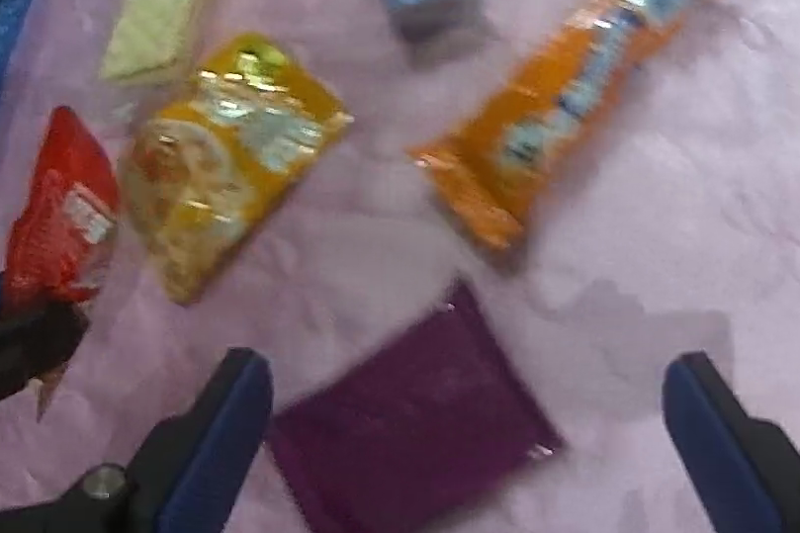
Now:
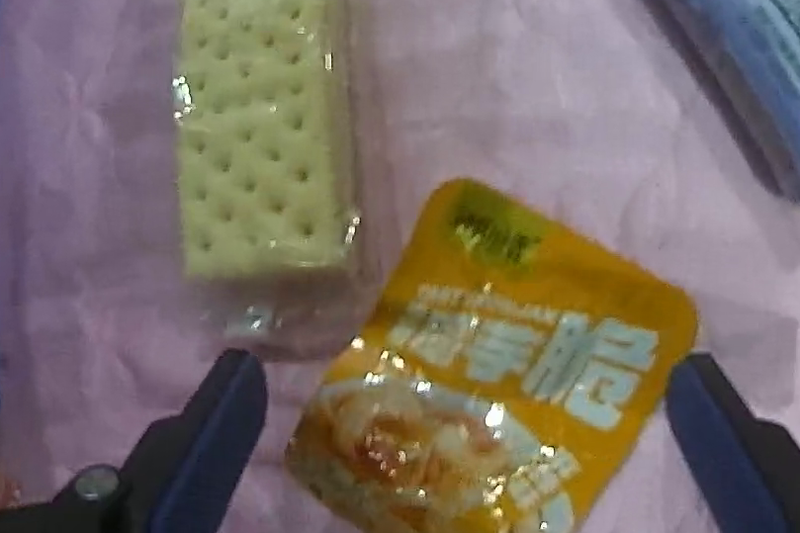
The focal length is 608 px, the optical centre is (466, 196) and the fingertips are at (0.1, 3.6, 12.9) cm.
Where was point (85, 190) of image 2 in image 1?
[69, 54]
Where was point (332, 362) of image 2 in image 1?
[156, 120]
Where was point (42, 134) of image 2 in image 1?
[54, 26]
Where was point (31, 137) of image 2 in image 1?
[49, 30]
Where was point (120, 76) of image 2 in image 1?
out of view
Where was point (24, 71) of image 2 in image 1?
out of view
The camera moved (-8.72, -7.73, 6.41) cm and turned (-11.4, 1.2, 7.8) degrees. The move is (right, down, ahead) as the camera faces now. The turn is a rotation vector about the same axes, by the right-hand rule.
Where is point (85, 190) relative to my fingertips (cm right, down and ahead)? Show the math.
In image 1: (69, 54)
Lens distortion: too large to triangulate
Depth: about 13.7 cm
Right of the camera: about -10.0 cm
Down from the camera: about -0.2 cm
Offset = (right, down, depth) - fingertips = (-10.0, -0.2, 13.7) - (0.1, 3.6, 12.9) = (-10.1, -3.8, 0.8) cm
Between the fingers? no
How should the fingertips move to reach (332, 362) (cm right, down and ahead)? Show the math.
In image 1: (156, 120)
Lens distortion: large, but it has little effect on this depth
Corrected for the turn = (156, 120) rotated by (11.4, -1.2, -7.8) degrees = (111, 38)
Parallax in y = 38 - 362 = -324 px
Pixels from centre = 38 - 196 = -158 px
Depth = (focal length * move down - pixels from centre * move ahead) / parallax = (608 * (-7.73) - (-158) * 6.41) / (-324) = (-4699.84 - (-1012.78)) / (-324) = -3687.06 / (-324) = 11.4 cm
Right of the camera = (x - centre x) * depth / focal length = (332 - 466) * 11.4 / 608 = -2.5 cm
Down from the camera = (y - centre y) * depth / focal length = (362 - 196) * 11.4 / 608 = 3.1 cm
Offset = (right, down, depth) - fingertips = (-2.5, 3.1, 11.4) - (0.1, 3.6, 12.9) = (-2.6, -0.5, -1.5) cm
Between the fingers? maybe
